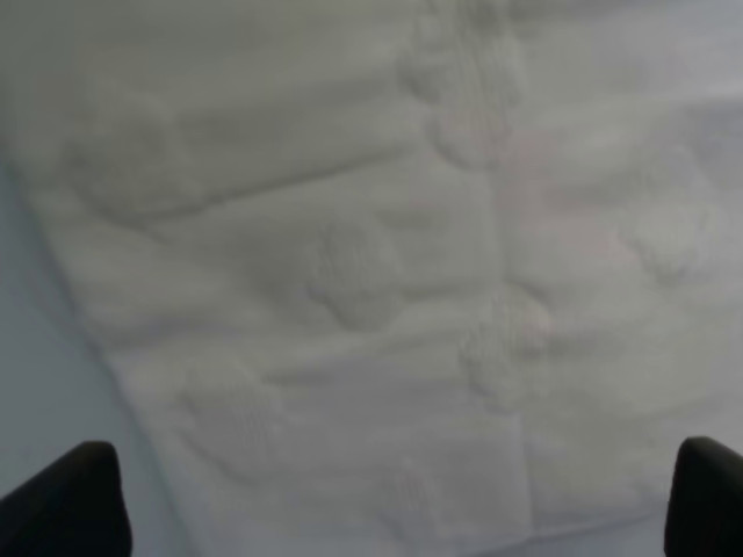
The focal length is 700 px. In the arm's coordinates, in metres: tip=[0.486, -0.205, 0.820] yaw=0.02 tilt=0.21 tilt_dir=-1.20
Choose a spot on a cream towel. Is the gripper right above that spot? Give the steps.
Cream towel: pixel (372, 267)
Where the gripper would land: (363, 228)
Offset right in the picture ~ 0.003 m
Offset up in the picture ~ -0.012 m
Picture right, in the arm's axes = (cos(yaw), sin(yaw)) = (cos(0.02), sin(0.02)) = (1.000, 0.020)
Picture up, in the arm's axes = (-sin(yaw), cos(yaw)) = (-0.020, 1.000)
Move = offset right * picture right + offset up * picture up = 0.003 * (1.000, 0.020) + (-0.012) * (-0.020, 1.000) = (0.003, -0.012) m
Goal = tip + move = (0.486, -0.205) + (0.003, -0.012) = (0.489, -0.217) m
Length of the move = sqrt(0.003**2 + (-0.012)**2) = 0.012 m
Lined up (within 0.02 m)? 0.012 < 0.02, so yes
